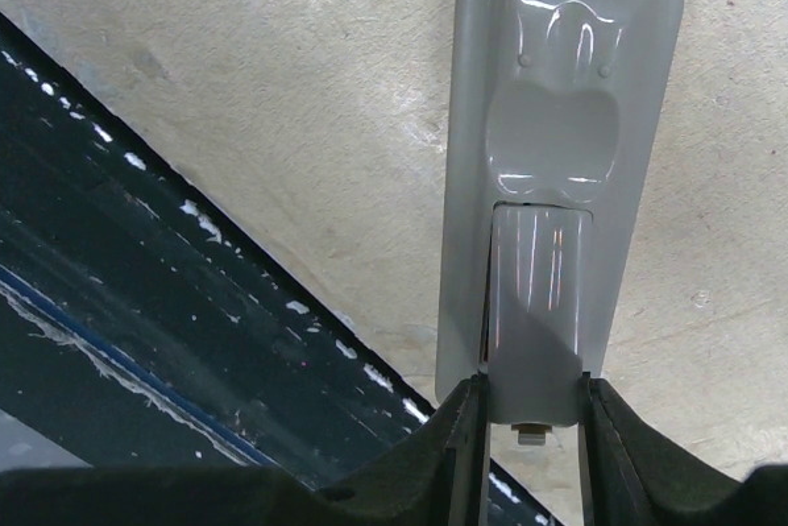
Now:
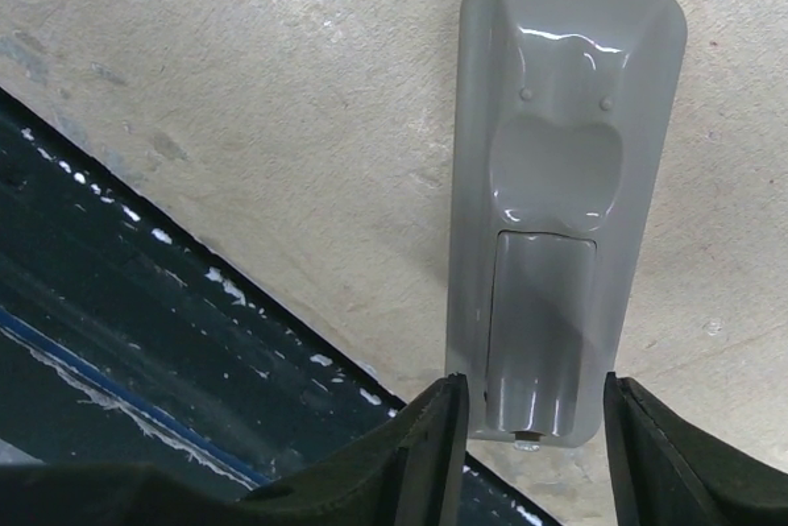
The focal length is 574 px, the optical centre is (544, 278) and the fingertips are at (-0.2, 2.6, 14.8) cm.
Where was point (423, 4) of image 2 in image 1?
out of view
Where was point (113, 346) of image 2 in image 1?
[72, 278]
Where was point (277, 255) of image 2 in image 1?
[259, 191]
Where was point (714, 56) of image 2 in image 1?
[730, 16]
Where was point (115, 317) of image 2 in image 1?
[76, 246]
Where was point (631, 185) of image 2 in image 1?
[628, 155]
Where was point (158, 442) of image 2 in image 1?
[115, 384]
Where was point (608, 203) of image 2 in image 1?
[604, 172]
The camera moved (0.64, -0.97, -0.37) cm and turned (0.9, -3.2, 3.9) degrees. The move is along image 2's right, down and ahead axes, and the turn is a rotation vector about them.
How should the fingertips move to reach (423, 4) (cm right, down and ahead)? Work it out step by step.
Same point in image 1: out of view, so can't triangulate
Depth ≈ 13.3 cm
Right of the camera = (x - centre x) * depth / focal length = (423 - 544) * 13.3 / 574 = -2.8 cm
Down from the camera = (y - centre y) * depth / focal length = (4 - 278) * 13.3 / 574 = -6.3 cm
From the fingertips = (right, down, depth) - fingertips = (-2.8, -6.3, 13.3) - (-0.2, 2.6, 14.8) = (-2.6, -8.9, -1.5) cm
Between the fingers? no
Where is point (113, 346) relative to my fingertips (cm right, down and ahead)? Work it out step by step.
Same point in image 1: (72, 278)
Lens distortion: small
With the camera's turn undone = (72, 278) rotated by (-0.9, 3.2, -3.9) degrees = (125, 317)
Disparity in y = 317 - 346 = -29 px
Pixels from centre = 317 - 278 = 39 px
Depth = (focal length * move down - pixels from centre * move ahead) / disparity = (574 * (-0.97) - 39 * (-0.37)) / (-29) = (-556.78 - (-14.43)) / (-29) = -542.35 / (-29) = 18.7 cm
Right of the camera ≈ -14.2 cm
Down from the camera ≈ 2.2 cm
From the fingertips = (right, down, depth) - fingertips = (-14.2, 2.2, 18.7) - (-0.2, 2.6, 14.8) = (-14.0, -0.4, 3.9) cm
Between the fingers? no
